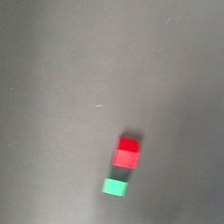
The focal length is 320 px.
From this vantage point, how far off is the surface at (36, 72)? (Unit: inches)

19.8

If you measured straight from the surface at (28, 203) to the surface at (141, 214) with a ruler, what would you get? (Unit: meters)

0.231

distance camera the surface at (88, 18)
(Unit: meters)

0.455

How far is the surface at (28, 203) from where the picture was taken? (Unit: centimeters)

65.2

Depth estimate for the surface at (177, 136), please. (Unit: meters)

0.541

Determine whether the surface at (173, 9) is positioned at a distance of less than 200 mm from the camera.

Nope

